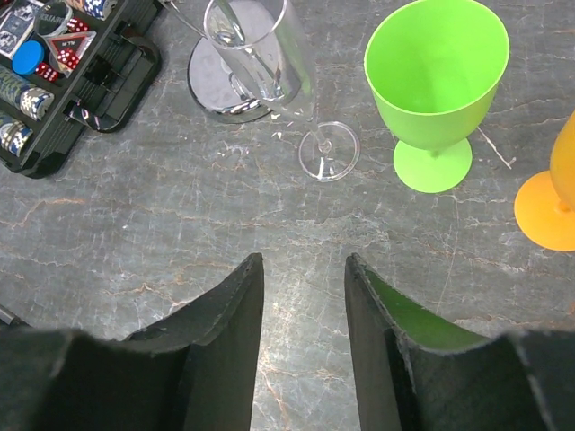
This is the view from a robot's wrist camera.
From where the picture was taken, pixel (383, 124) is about 16.0 in away.
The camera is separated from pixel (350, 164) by 16.0 in.
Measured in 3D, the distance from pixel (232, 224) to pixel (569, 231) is 12.8 in.
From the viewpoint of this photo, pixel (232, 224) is 17.2 in away.
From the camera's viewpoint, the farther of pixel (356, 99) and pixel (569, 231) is pixel (356, 99).
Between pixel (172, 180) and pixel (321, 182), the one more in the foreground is pixel (321, 182).
